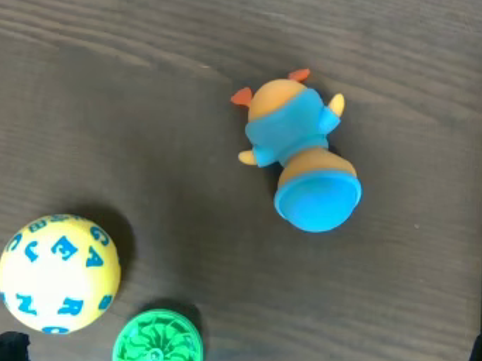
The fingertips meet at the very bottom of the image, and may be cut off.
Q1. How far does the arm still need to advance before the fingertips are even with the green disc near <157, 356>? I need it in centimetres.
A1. 12.2 centimeters

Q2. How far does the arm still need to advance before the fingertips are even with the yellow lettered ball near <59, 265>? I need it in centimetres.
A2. 12.5 centimeters

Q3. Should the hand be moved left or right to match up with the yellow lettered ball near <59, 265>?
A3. Left

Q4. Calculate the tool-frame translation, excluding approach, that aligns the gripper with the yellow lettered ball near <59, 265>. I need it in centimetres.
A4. Left: 9.4 centimeters; down: 6.3 centimeters

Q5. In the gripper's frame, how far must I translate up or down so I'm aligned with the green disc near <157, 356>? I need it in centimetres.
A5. Down: 12.3 centimeters

